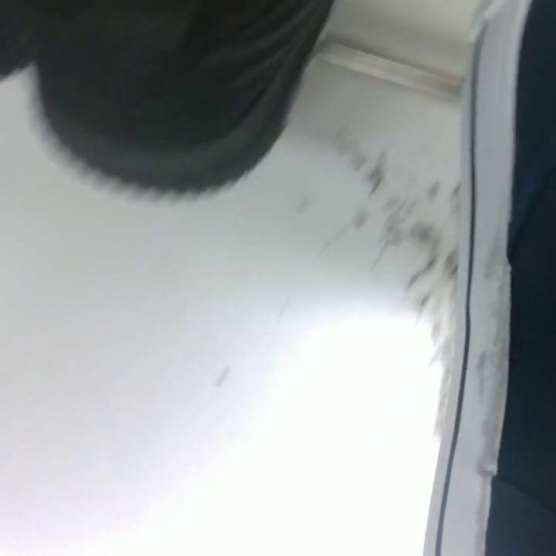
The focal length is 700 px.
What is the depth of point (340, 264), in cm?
32.7
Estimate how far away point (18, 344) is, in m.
0.316
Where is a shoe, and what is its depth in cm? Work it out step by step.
Location: (171, 74)
Edge pixels: (40, 96), (294, 96)
Size in pixels = 294 - 40 = 254 px
Real size ≈ 8.3 cm
Depth = focal length × real size / size in pixels = 700 × 8.3 / 254 = 22.9 cm
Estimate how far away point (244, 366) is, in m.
0.319
